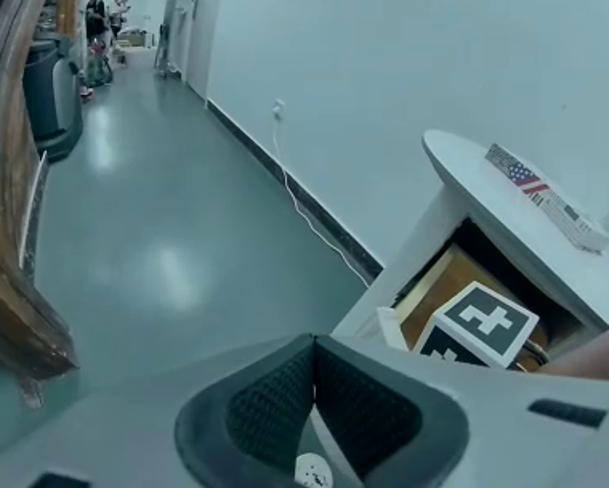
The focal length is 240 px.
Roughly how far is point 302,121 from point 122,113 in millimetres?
1703

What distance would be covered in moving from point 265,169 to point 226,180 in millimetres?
294

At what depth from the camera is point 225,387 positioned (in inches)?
2.61

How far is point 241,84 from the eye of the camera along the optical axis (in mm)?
1530

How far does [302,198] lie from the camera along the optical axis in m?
1.358

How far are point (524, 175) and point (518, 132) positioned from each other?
0.381 meters

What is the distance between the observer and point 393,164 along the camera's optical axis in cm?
87.3

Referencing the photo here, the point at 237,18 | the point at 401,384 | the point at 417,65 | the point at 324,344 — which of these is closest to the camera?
the point at 401,384

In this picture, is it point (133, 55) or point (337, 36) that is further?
point (133, 55)

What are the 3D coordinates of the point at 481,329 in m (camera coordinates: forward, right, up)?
(0.149, 0.127, -0.065)

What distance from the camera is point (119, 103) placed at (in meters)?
1.737

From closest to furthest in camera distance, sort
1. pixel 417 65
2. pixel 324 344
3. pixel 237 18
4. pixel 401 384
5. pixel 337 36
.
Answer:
1. pixel 401 384
2. pixel 324 344
3. pixel 417 65
4. pixel 337 36
5. pixel 237 18

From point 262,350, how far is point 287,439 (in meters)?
0.041

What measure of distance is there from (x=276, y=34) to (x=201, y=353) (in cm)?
163.1

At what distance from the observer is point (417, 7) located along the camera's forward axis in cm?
56.5

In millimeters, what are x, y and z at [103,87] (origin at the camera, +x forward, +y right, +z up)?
(1928, -2290, 1702)

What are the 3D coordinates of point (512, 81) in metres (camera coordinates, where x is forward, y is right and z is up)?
(0.470, 0.601, 0.455)

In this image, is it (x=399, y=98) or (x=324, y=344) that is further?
(x=399, y=98)

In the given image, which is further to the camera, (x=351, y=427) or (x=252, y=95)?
(x=252, y=95)

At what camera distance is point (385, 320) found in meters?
0.165

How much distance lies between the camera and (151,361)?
0.665 meters

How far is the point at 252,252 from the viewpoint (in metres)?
1.079

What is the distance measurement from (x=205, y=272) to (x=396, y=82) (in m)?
1.044
